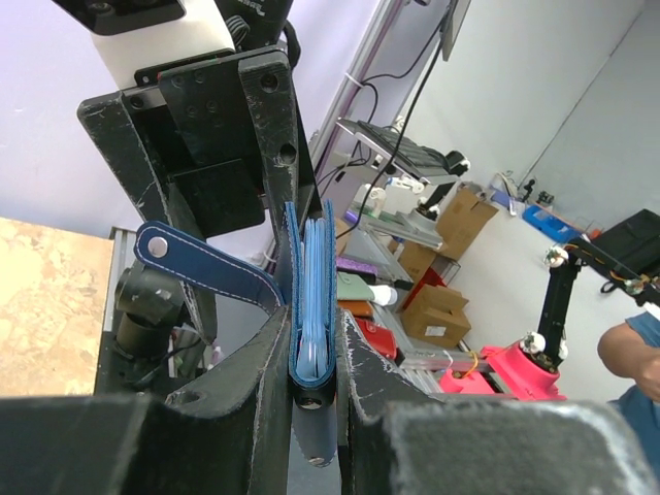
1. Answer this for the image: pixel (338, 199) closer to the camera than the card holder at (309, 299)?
Nope.
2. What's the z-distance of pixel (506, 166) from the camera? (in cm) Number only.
287.4
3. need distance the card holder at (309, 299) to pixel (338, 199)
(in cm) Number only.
82.5
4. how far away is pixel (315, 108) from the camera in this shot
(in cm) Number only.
73.1
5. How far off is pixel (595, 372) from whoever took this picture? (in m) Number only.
2.076
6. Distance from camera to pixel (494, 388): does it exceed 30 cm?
Yep.
